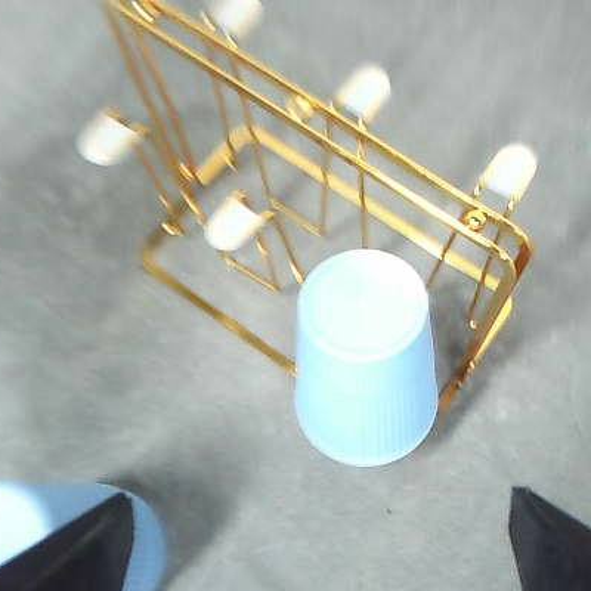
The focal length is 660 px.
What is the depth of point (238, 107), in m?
0.50
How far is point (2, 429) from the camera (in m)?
0.44
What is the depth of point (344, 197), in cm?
46.8
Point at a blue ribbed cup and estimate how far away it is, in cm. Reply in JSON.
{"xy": [365, 380], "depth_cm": 28.7}
